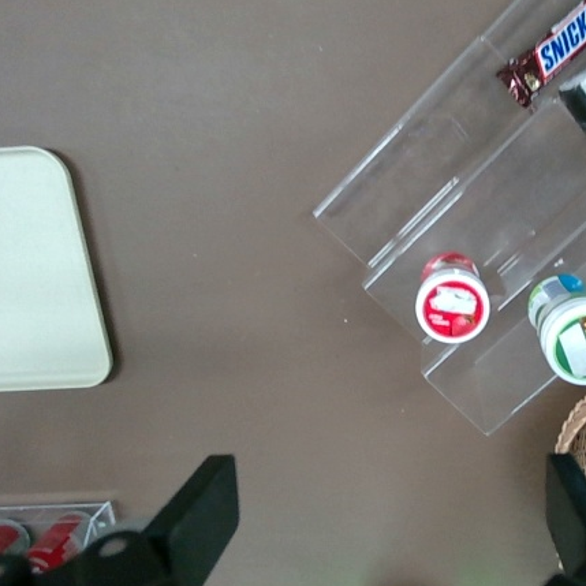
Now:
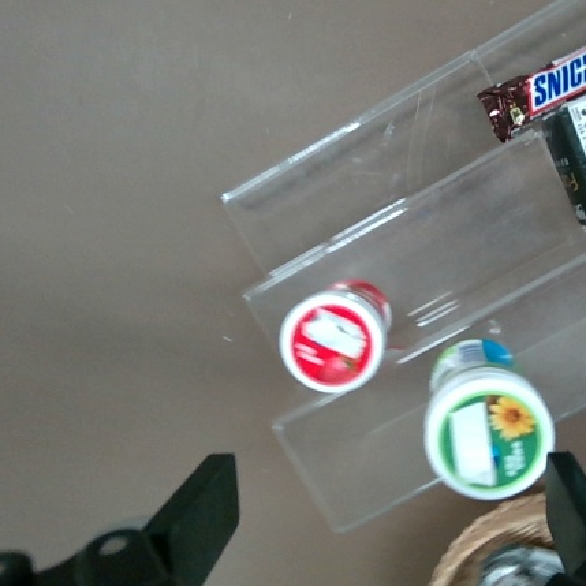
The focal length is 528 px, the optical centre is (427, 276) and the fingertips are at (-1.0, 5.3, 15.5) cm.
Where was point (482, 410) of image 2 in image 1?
[579, 328]
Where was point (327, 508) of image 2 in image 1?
[474, 422]
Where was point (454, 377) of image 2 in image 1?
[552, 311]
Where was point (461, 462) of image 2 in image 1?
[573, 365]
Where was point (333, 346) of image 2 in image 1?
[455, 309]
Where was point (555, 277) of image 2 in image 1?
out of view
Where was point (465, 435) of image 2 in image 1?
[571, 347]
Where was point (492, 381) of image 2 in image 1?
[580, 308]
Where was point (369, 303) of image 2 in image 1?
[468, 271]
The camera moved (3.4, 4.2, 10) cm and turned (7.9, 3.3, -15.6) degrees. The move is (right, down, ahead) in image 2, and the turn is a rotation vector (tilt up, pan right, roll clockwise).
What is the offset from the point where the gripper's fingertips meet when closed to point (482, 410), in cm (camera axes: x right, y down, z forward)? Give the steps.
Match in image 1: (579, 328)
Lens distortion: small
Without the rotation = (579, 328) rotated by (-7.9, -3.3, 15.6) degrees = (521, 437)
Disparity in x = 521 - 482 = 39 px
Pixels from centre = 521 - 427 = 94 px
Depth = (focal length · move right - pixels from centre · move ahead) / disparity = (528 · 3.4 - 94 · 10) / 39 = (1795.2 - 940) / 39 = 855.2 / 39 = 21.9 cm
Right of the camera = (x - centre x) · depth / focal length = (482 - 427) · 21.9 / 528 = 2.3 cm
Down from the camera = (y - centre y) · depth / focal length = (410 - 276) · 21.9 / 528 = 5.6 cm
From the fingertips = (right, down, depth) - fingertips = (2.3, 5.6, 21.9) - (-1.0, 5.3, 15.5) = (3.3, 0.3, 6.4) cm
Is that point where the fingertips would close? no
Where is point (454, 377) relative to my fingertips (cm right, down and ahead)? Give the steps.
Match in image 1: (552, 311)
Lens distortion: small
Without the rotation = (552, 311) rotated by (-7.9, -3.3, 15.6) degrees = (499, 412)
Disparity in x = 499 - 454 = 45 px
Pixels from centre = 499 - 427 = 72 px
Depth = (focal length · move right - pixels from centre · move ahead) / disparity = (528 · 3.4 - 72 · 10) / 45 = (1795.2 - 720) / 45 = 1075.2 / 45 = 23.9 cm
Right of the camera = (x - centre x) · depth / focal length = (454 - 427) · 23.9 / 528 = 1.2 cm
Down from the camera = (y - centre y) · depth / focal length = (377 - 276) · 23.9 / 528 = 4.6 cm
From the fingertips = (right, down, depth) - fingertips = (1.2, 4.6, 23.9) - (-1.0, 5.3, 15.5) = (2.2, -0.7, 8.4) cm
Is that point where the fingertips would close? no
